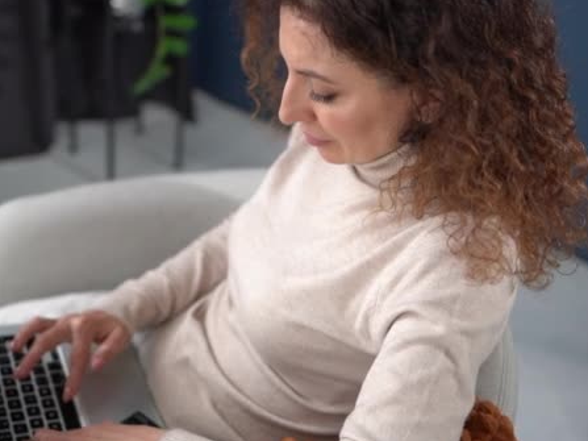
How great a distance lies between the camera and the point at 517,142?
91cm

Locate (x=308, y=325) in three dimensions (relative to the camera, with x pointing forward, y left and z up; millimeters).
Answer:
(1038, -16, -114)

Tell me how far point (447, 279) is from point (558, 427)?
1138mm

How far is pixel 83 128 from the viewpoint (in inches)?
123

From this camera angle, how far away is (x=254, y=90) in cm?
127

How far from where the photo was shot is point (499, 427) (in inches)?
37.2

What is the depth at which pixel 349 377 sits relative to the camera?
1054mm

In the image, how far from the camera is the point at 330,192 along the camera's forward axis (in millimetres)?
1087

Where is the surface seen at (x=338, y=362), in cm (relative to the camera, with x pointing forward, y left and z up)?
(104, -5, -15)

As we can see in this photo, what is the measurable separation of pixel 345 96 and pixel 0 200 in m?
1.93

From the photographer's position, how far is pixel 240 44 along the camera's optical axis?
10.1ft

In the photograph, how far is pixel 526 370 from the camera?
2.07 meters

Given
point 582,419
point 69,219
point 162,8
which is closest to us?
point 69,219

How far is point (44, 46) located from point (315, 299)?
180 centimetres

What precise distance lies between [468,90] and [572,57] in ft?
5.18

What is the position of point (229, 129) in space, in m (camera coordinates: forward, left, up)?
(3.21, 0.22, 0.30)

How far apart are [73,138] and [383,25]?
2235 millimetres

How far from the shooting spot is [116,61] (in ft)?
9.97

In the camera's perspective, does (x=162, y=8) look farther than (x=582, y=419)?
Yes

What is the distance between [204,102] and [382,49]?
2549mm

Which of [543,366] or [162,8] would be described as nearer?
[543,366]

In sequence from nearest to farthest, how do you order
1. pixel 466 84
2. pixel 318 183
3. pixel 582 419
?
pixel 466 84 < pixel 318 183 < pixel 582 419

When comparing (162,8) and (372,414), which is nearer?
(372,414)
